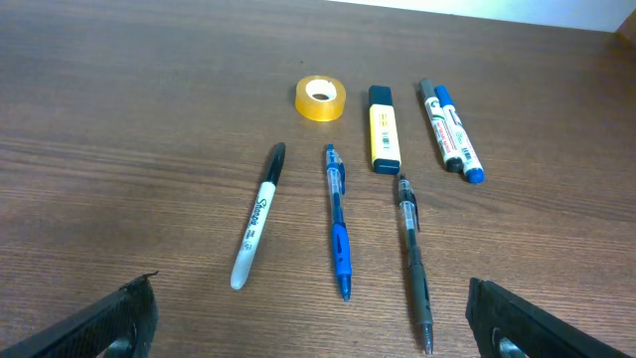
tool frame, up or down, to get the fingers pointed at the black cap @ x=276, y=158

down

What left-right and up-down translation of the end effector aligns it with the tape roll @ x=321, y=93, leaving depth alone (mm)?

5 mm to the right; 9 mm up

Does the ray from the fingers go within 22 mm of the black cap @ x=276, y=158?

nope

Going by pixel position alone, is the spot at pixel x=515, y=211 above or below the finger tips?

above

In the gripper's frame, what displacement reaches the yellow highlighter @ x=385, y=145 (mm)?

63 mm to the right; 26 mm down; 213 mm forward

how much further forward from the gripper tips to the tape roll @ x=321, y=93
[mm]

285 mm

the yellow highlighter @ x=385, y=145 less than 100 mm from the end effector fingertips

nope

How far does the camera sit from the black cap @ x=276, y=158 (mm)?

283 mm

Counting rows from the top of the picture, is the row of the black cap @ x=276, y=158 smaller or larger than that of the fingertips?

smaller

